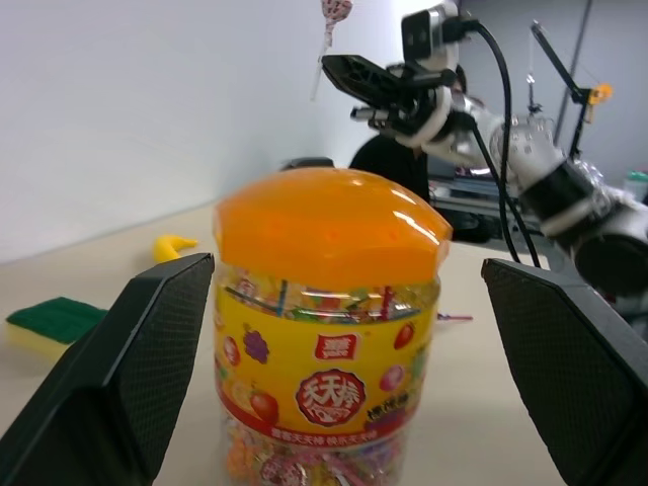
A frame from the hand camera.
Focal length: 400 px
Query: closer to camera: the point at [378, 72] or the point at [342, 427]?
Result: point at [342, 427]
Query: Say the depth of the point at [391, 416]. Report lengths in centimetres. Digits only.
Result: 19.0
Query: How far away from the viewer does the point at [401, 370] sit, in centimetres? Digits only.
Result: 18.5
Query: What's the straight distance from the point at [401, 370] over to the point at [138, 457], in centimetres? Digits only.
Result: 14.0
